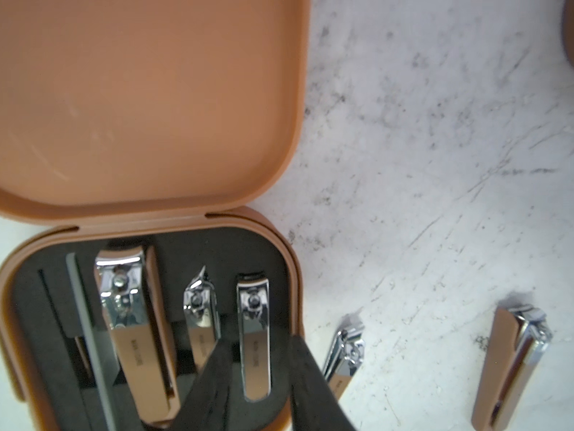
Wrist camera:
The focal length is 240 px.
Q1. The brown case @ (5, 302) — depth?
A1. 84 mm.

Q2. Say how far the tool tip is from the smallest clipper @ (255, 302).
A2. 18 mm.

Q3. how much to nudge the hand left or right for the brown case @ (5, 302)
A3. Left: 88 mm.

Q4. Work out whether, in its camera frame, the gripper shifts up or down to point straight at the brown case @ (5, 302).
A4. Up.

